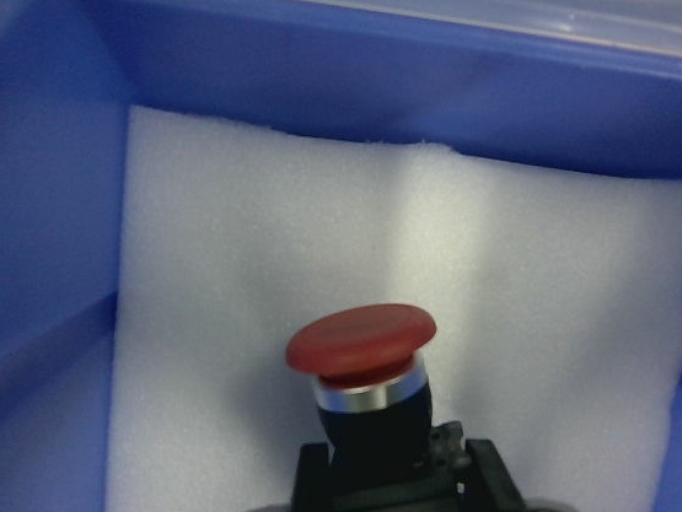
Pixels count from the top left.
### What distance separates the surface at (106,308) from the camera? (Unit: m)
0.160 meters

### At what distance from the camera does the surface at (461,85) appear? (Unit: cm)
13.9 centimeters

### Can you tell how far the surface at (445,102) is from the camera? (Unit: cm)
14.6 centimeters

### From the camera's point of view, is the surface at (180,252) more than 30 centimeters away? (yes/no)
No

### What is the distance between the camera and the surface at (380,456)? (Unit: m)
0.138 meters

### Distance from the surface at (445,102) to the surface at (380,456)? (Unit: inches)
3.5 inches

